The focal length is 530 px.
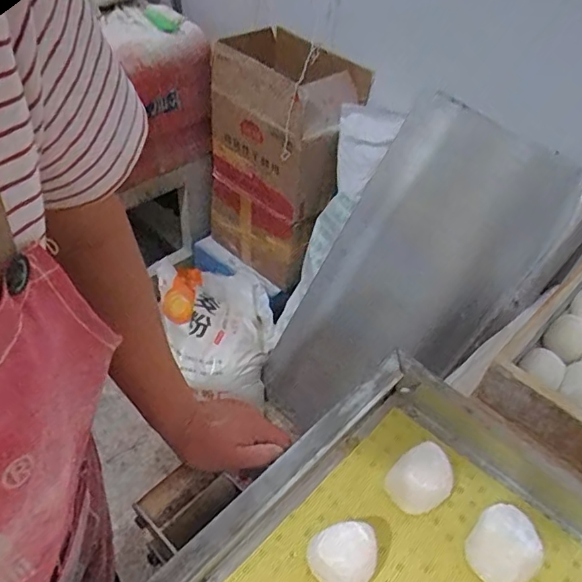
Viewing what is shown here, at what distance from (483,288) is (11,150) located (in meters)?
0.989

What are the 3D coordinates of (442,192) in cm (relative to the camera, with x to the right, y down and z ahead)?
(31.2, -20.2, 108.7)

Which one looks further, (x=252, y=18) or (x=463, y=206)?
(x=252, y=18)

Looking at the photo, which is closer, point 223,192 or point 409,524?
point 409,524

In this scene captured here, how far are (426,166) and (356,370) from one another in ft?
1.695

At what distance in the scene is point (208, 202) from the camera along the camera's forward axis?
158.7cm

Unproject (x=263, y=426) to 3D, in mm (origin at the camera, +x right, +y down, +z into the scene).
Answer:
(-28, 137, 533)

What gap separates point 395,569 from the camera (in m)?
0.485

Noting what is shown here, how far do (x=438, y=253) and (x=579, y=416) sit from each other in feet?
1.917

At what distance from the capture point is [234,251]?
1.595 meters

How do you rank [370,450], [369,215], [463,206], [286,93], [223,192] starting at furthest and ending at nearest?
[223,192] → [369,215] → [286,93] → [463,206] → [370,450]

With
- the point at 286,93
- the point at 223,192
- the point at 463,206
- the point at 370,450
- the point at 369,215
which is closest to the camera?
the point at 370,450

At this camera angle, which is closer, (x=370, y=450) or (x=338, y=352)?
(x=370, y=450)

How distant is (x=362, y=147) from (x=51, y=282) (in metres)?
1.048

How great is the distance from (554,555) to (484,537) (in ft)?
0.326

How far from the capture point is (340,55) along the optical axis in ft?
4.027

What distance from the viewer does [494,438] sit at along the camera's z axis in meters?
0.550

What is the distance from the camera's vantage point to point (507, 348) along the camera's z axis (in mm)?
661

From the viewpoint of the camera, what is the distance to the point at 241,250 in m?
1.565

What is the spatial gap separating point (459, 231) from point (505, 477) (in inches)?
24.16

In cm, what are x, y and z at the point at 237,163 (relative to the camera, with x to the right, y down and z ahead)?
(-14.1, -33.8, 140.3)

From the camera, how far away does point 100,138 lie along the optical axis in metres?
0.306

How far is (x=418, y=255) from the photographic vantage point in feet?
3.869
